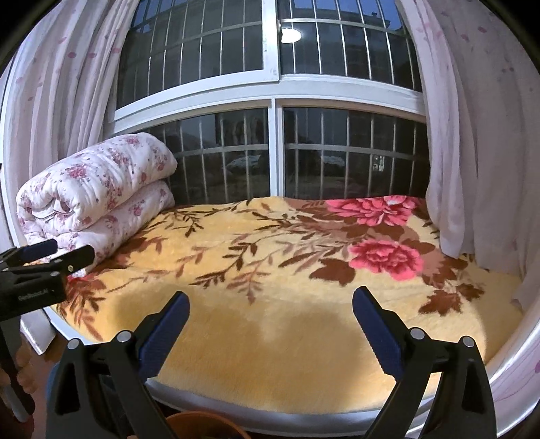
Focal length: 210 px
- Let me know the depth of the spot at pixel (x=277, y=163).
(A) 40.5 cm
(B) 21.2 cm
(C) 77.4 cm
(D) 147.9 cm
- (C)
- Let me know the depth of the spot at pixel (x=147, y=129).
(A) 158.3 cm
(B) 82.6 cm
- (B)
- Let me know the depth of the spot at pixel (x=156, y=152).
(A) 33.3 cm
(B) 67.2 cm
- (B)
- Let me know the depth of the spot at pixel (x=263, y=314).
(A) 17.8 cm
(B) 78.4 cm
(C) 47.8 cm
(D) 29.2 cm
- (D)
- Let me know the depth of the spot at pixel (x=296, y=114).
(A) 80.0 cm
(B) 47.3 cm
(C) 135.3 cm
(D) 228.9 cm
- (A)
